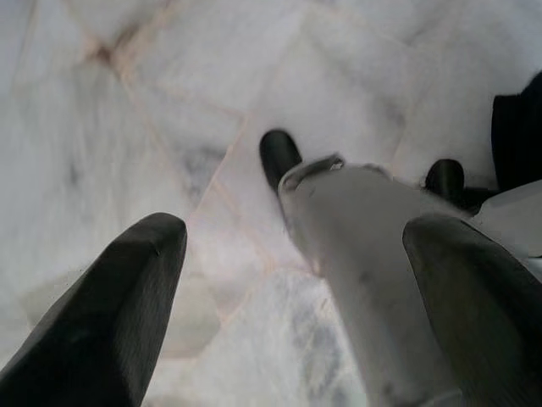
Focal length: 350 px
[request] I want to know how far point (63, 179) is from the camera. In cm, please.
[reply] 59.7 cm
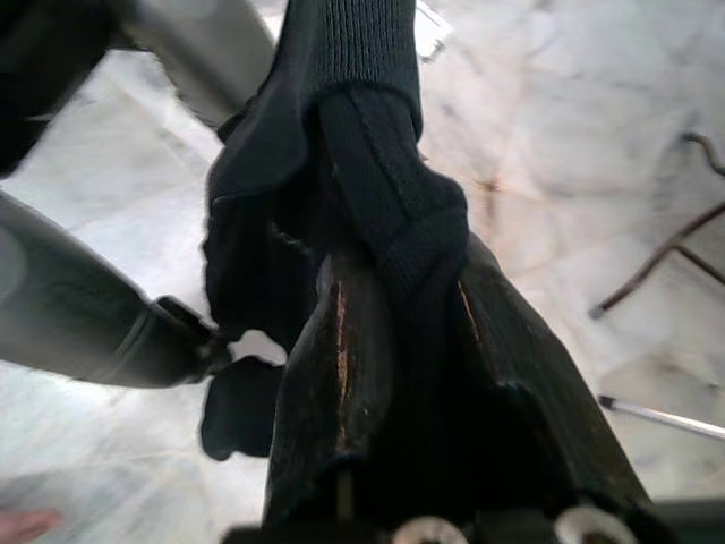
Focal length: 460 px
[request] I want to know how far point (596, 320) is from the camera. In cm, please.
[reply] 102.7 cm
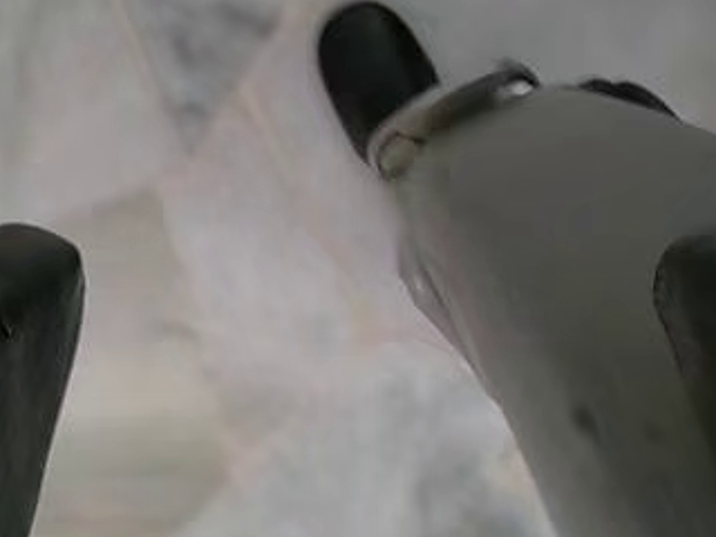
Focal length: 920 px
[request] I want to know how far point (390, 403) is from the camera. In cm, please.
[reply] 65.9 cm
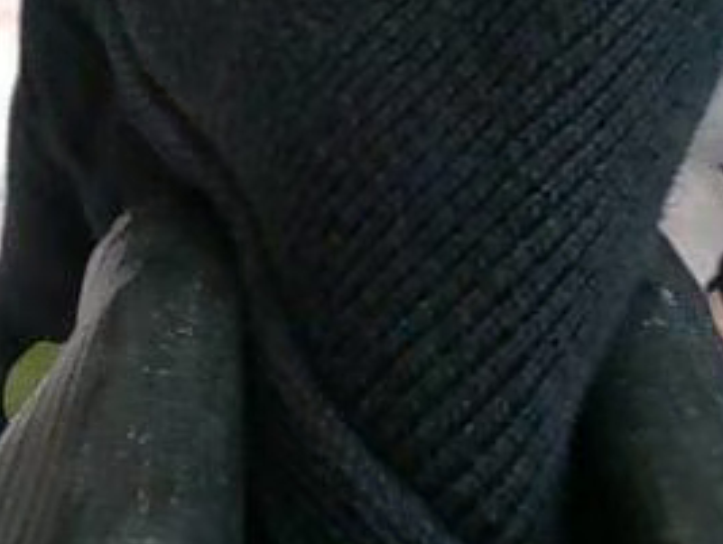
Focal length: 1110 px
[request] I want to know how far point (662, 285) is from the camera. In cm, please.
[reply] 7.2 cm
